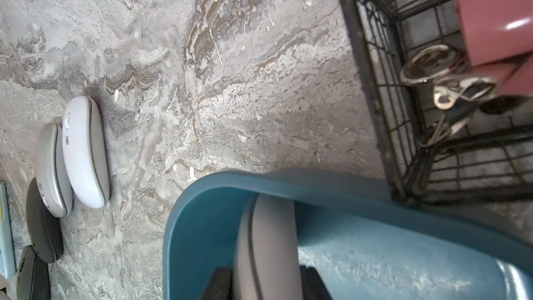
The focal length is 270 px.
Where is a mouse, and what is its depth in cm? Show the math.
Position in the image: (83, 133)
Opposite edges: (63, 155), (105, 150)
Size in the image = √((105 - 63)² + (155 - 150)²) = 42 px
Actual size ≈ 4.2 cm
Depth = focal length × actual size / size in the image = 270 × 4.2 / 42 = 27.0 cm
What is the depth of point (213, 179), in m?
0.112
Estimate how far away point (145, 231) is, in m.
0.258
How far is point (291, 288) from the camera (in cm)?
7.3
